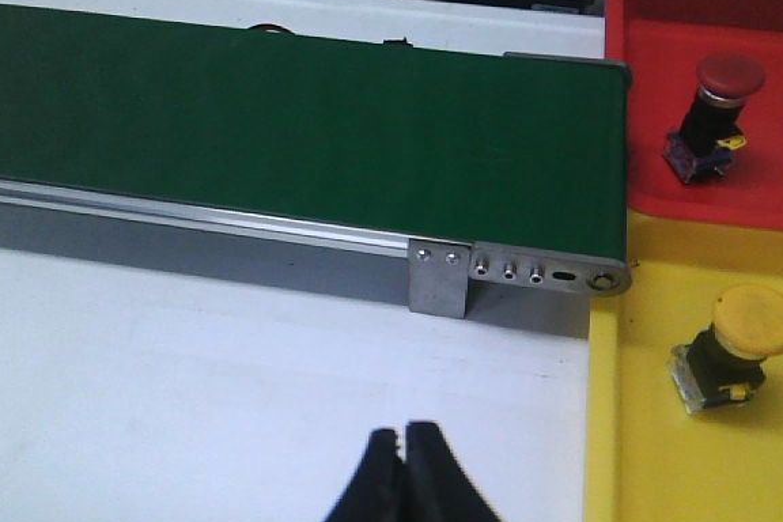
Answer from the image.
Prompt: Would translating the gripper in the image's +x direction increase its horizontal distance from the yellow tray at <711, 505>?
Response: no

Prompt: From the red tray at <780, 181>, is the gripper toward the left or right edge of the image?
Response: left

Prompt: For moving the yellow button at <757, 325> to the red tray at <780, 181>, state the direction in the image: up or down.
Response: up

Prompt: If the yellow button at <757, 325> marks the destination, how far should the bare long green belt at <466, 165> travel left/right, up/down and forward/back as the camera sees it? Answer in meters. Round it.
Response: 0.12 meters to the right / 0.09 meters down / 0.07 meters back

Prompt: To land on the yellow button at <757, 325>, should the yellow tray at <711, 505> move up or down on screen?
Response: up

